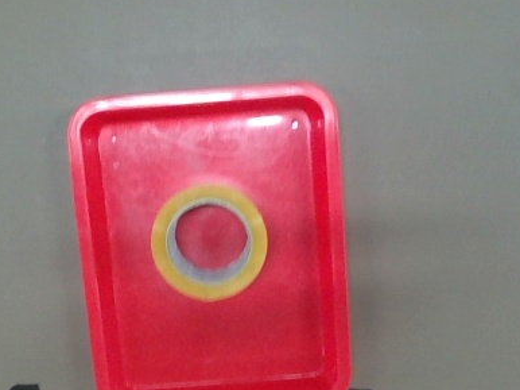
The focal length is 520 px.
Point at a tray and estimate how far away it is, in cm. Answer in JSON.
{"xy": [124, 346], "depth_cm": 56.0}
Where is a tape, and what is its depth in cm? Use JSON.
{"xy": [166, 239], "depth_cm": 50.1}
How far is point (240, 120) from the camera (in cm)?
53.3
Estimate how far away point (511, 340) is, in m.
0.560
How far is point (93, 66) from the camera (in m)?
0.528
